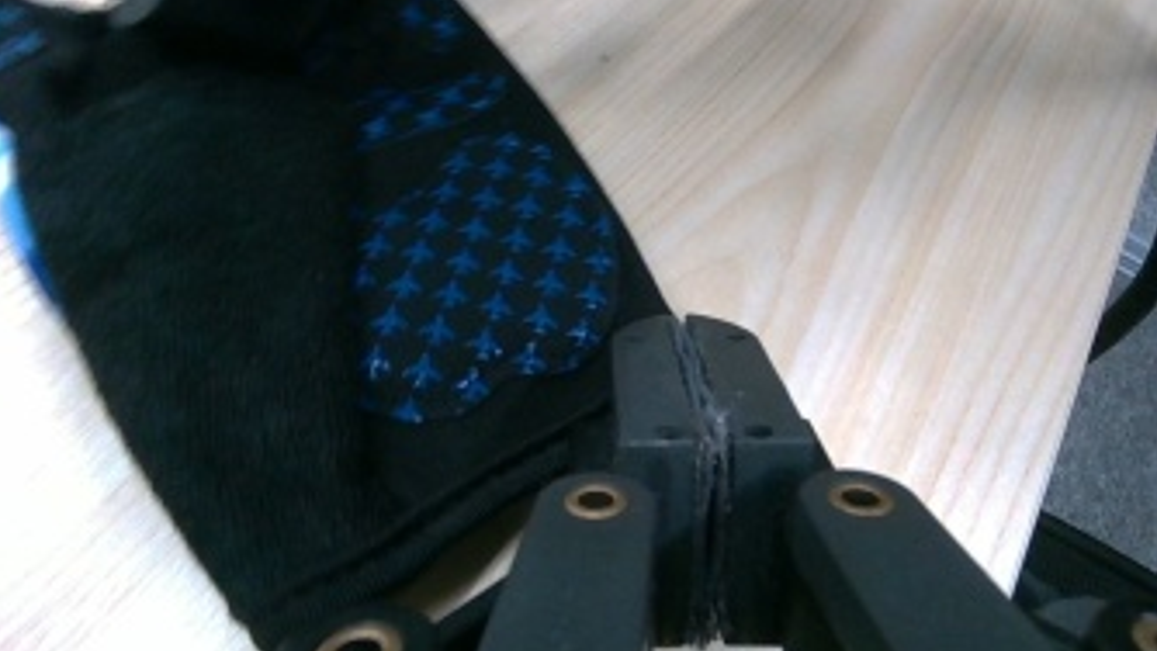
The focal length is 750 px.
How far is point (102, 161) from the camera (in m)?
0.098
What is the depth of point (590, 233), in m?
0.121
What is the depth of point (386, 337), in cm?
10.5
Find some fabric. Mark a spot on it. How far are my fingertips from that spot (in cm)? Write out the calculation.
Where the fingertips would meet: at (684, 375), depth ≈ 11.4 cm
Fabric: at (320, 237), depth ≈ 10.6 cm
Forward = object depth − fingertip depth = 10.6 − 11.4 = -0.8 cm
Right of the fingertips ≈ -5.2 cm
Down from the fingertips ≈ -2.0 cm
Total distance = √(forward² + right² + down²) = √((-0.8)² + (-5.2)² + (-2.0)²) = 5.6 cm
